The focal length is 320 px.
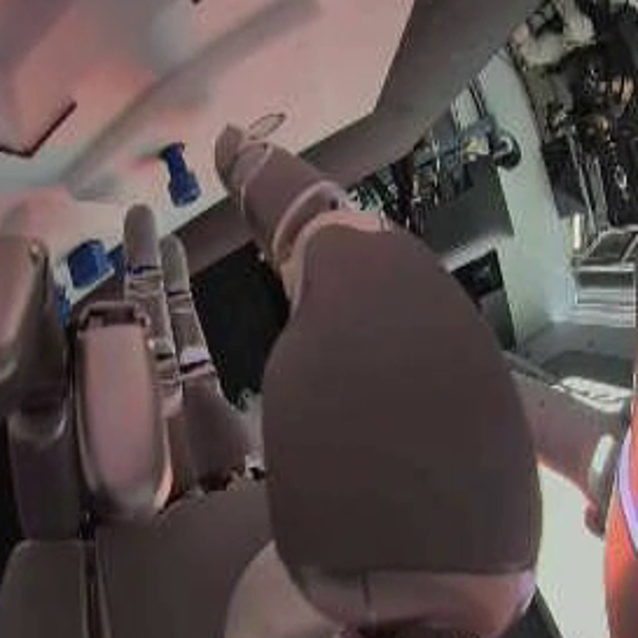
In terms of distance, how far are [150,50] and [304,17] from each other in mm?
55

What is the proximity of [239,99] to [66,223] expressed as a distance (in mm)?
96

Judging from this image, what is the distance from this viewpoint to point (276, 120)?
146mm

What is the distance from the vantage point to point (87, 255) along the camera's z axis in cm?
14.0

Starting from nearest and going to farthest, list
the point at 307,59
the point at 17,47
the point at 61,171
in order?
the point at 17,47 < the point at 61,171 < the point at 307,59

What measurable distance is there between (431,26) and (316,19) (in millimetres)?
94

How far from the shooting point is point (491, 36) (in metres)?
0.186

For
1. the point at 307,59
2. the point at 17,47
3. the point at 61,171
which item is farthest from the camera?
the point at 307,59

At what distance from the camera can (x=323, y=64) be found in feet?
0.414

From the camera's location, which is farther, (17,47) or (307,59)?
(307,59)

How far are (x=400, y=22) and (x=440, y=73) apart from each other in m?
0.134

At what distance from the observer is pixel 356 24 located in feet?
0.356

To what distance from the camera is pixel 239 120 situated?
5.06 inches

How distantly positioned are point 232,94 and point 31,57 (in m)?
0.085

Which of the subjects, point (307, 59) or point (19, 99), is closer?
point (19, 99)

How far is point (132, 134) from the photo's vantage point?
9.0 centimetres

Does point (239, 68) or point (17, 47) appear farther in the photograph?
point (239, 68)

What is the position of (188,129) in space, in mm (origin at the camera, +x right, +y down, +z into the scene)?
(-51, -61, 109)

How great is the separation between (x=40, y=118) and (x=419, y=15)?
163 mm

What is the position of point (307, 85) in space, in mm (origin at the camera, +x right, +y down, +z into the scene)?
(-3, -91, 138)

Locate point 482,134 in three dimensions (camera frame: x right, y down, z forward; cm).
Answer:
(75.0, -63.3, 122.9)

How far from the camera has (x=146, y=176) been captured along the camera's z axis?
12.4cm

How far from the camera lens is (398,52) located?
0.159 m
